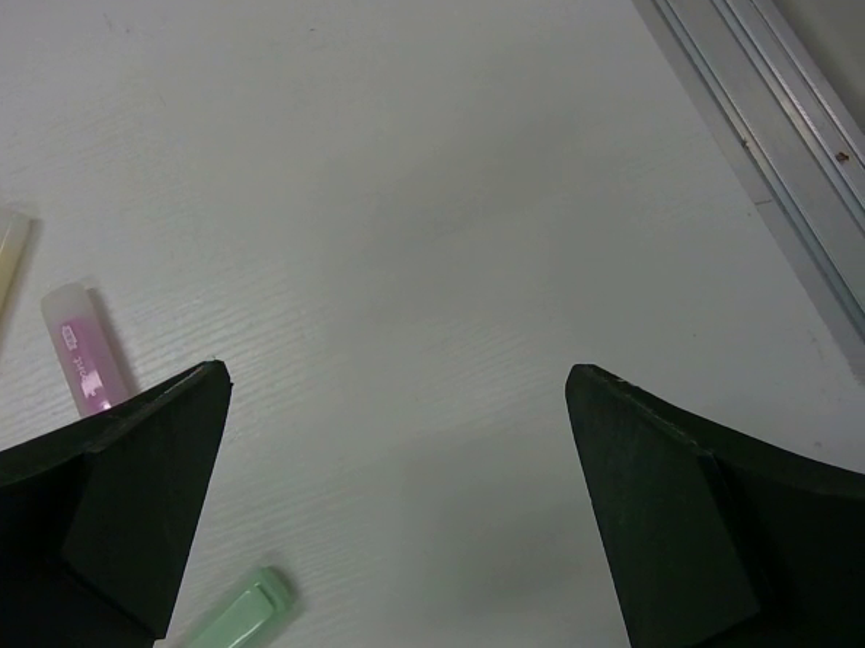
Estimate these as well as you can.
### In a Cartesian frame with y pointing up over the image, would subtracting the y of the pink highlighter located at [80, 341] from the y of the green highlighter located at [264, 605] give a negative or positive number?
negative

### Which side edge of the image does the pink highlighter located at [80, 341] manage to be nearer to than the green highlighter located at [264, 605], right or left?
left

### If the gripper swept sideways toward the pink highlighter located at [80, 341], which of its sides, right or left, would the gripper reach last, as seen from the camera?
left

